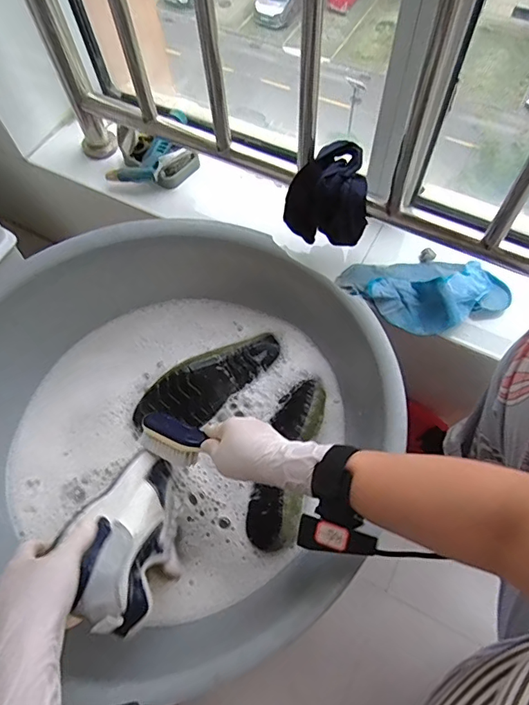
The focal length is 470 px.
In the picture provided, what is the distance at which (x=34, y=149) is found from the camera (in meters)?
0.794

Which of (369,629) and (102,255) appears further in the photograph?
(369,629)

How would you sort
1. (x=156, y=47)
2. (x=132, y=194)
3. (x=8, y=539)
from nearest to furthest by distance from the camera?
1. (x=8, y=539)
2. (x=132, y=194)
3. (x=156, y=47)

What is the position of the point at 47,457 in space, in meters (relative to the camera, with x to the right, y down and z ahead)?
(-0.290, 0.141, 0.628)

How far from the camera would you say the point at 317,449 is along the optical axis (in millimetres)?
428

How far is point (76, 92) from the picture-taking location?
705 mm

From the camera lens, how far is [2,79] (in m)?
0.704

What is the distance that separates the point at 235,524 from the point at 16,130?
0.694m

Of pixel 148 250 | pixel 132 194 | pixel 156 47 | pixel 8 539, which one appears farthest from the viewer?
pixel 156 47

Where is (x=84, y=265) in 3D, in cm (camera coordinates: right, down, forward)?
(-24.3, -11.8, 63.5)

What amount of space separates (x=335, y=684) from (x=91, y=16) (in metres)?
1.081

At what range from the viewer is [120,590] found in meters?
0.419

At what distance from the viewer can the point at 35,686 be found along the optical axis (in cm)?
30.1

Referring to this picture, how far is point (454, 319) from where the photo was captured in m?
0.611

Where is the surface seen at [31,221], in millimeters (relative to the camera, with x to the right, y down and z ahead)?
(-509, -286, 1027)

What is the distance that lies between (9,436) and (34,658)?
0.375 meters

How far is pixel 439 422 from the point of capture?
0.794 m

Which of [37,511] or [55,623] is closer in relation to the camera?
[55,623]

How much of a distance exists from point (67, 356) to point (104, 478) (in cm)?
19.1

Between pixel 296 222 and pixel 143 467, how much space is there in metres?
0.381

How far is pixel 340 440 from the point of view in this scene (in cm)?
62.4

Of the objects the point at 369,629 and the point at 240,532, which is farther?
the point at 369,629

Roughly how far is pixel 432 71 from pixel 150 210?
468 mm
